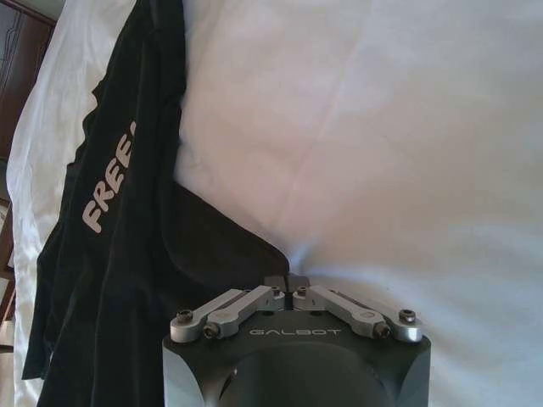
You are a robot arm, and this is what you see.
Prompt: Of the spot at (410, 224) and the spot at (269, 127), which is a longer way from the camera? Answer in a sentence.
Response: The spot at (269, 127) is further away.

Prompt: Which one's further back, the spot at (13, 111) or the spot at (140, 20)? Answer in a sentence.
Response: The spot at (13, 111) is more distant.

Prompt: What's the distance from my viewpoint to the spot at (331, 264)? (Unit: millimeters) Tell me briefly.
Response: 191 millimetres from the camera.

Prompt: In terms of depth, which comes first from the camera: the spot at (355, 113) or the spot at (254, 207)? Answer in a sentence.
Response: The spot at (355, 113) is closer.

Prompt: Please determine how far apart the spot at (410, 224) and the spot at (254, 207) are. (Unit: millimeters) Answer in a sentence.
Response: My estimate is 114 millimetres.

